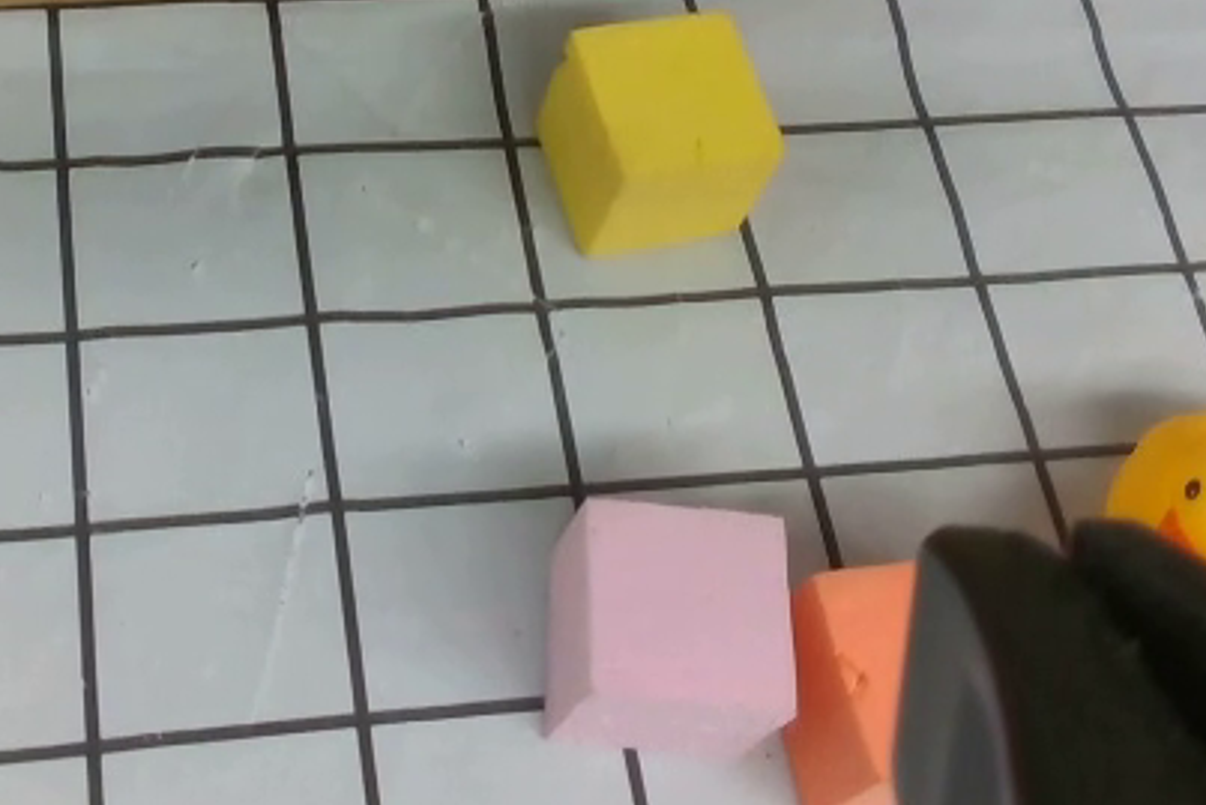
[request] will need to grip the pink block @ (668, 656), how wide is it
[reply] roughly 4 centimetres
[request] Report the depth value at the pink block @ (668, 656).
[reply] roughly 31 centimetres
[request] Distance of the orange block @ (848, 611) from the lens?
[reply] roughly 32 centimetres
